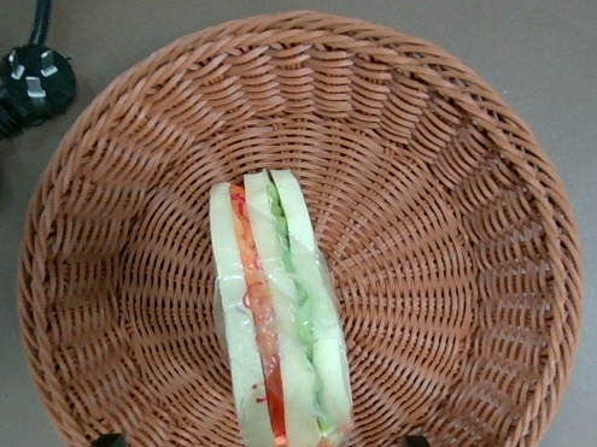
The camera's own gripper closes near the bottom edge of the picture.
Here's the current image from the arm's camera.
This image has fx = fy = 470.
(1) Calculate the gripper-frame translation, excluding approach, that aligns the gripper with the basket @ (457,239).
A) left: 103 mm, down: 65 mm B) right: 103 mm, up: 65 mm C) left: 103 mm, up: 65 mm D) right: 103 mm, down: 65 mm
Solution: B
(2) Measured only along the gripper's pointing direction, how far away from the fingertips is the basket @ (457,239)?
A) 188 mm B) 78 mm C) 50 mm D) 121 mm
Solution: D
